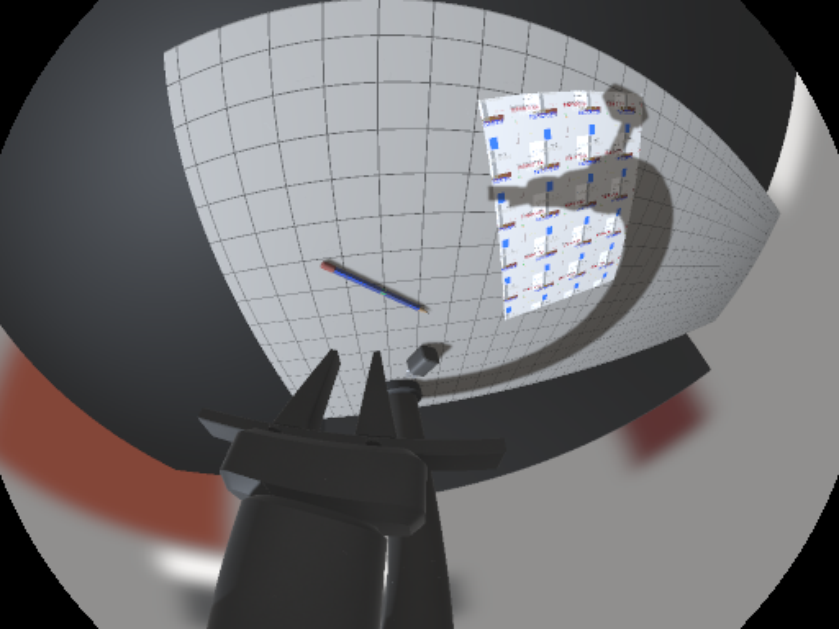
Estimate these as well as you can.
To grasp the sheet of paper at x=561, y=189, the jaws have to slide right.
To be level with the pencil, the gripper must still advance 17.0 cm.
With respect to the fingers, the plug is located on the right.
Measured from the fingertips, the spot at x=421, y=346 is 27.2 cm away.
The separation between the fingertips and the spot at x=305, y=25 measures 23.6 cm.
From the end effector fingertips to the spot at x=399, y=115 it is 18.8 cm.
